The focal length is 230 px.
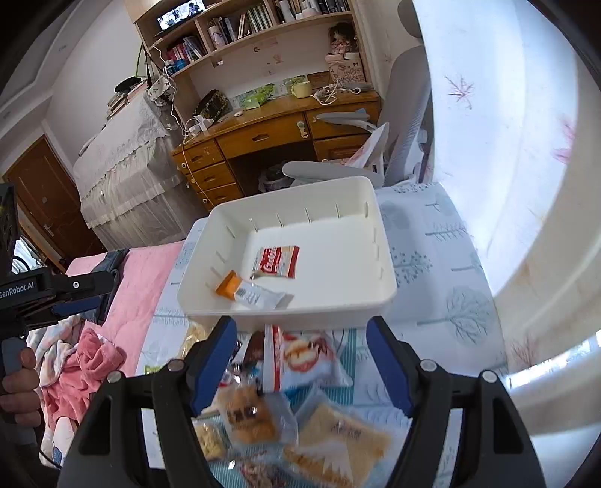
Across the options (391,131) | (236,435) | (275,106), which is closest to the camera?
(236,435)

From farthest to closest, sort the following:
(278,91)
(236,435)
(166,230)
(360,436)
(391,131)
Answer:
(166,230) > (278,91) > (391,131) > (236,435) > (360,436)

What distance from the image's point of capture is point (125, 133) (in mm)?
1078

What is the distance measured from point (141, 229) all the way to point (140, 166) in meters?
0.60

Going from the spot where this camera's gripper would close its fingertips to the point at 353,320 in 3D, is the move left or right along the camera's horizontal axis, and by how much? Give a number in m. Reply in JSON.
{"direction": "right", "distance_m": 0.065}

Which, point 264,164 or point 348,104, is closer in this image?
point 348,104

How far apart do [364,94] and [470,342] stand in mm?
1068

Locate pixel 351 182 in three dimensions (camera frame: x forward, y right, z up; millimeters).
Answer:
(390, 91, 136)

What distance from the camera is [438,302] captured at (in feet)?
0.97

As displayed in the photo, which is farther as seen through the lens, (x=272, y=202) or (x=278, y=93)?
(x=278, y=93)

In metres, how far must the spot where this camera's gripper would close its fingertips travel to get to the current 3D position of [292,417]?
0.16

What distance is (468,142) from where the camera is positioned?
0.924 feet

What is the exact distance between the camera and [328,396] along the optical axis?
0.26 metres

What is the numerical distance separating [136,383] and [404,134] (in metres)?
0.62

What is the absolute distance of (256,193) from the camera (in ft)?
4.92

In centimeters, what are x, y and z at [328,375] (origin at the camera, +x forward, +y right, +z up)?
(25.4, 3.3, -14.3)

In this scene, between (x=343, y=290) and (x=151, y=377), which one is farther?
(x=343, y=290)

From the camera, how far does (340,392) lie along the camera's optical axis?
0.860ft

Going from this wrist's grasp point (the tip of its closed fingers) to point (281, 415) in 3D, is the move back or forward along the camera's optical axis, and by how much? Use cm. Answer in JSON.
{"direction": "forward", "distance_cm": 8.4}

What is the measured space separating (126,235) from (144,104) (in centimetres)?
114.6

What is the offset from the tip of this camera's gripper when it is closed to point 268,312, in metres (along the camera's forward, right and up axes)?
(0.139, -0.040, -0.027)

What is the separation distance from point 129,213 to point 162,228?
12.94 inches

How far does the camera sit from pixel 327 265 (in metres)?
0.40

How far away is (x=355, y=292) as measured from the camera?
0.35 metres

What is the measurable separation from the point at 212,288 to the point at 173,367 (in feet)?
1.18

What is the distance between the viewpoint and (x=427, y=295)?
0.31 m

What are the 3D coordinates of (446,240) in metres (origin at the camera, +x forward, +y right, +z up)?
(0.355, 0.263, 0.032)
